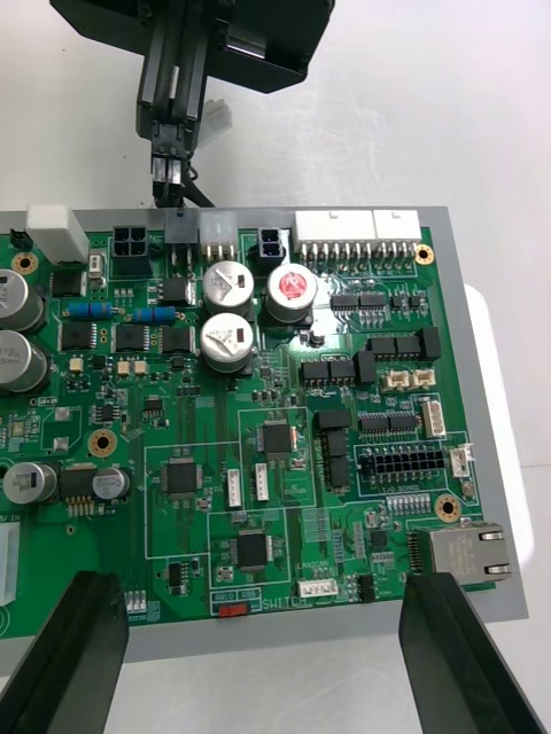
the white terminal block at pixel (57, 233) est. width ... 0.8 in
